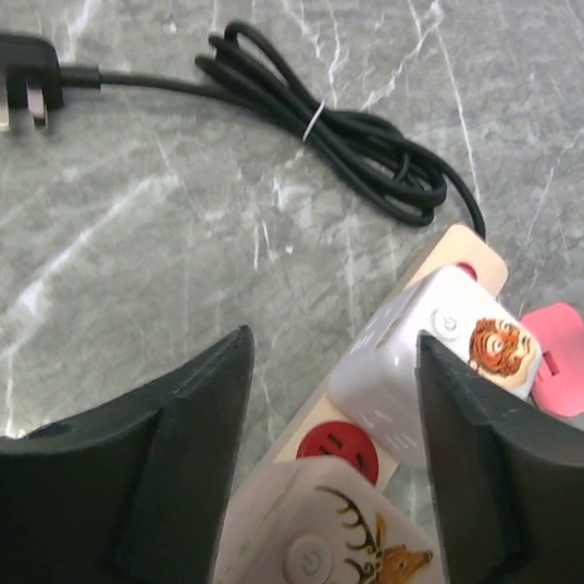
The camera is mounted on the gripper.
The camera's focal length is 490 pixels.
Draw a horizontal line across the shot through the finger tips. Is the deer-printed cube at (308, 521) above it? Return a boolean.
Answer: False
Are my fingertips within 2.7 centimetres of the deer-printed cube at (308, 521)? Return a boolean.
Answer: False
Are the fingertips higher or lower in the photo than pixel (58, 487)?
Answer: Higher
